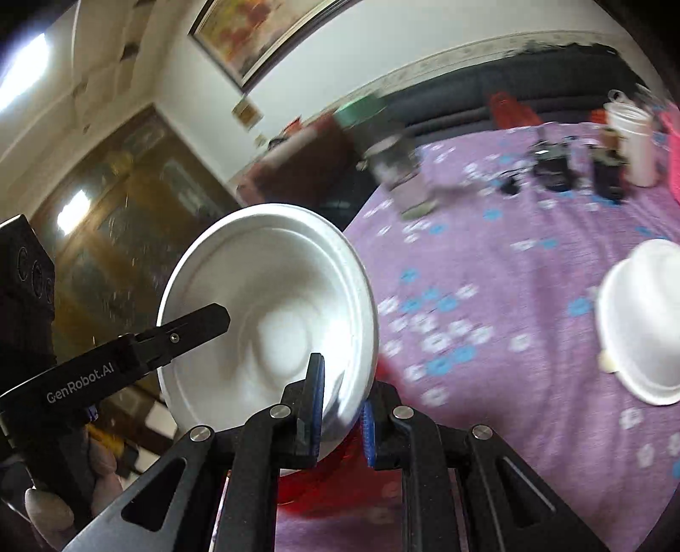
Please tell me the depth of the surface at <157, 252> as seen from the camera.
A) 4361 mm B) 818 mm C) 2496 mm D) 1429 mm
C)
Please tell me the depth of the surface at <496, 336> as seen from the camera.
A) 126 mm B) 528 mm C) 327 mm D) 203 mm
D)
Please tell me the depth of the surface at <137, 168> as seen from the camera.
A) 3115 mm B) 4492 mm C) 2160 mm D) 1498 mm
C)
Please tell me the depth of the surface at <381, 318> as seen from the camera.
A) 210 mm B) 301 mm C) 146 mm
B)
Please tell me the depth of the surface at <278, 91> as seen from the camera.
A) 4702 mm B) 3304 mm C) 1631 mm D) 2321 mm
C)
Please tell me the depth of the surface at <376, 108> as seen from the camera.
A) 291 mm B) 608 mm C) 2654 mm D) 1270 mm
A)
